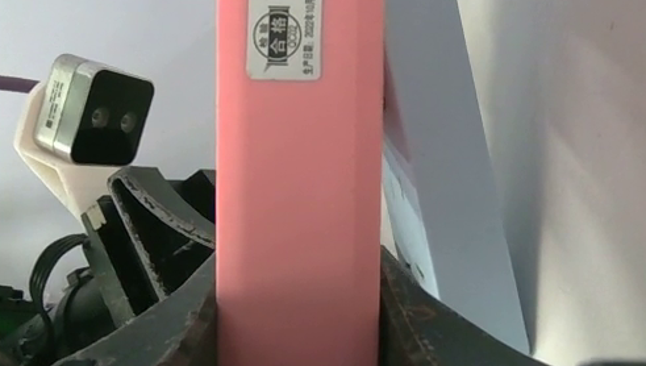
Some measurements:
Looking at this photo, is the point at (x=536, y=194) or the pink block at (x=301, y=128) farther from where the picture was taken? point at (x=536, y=194)
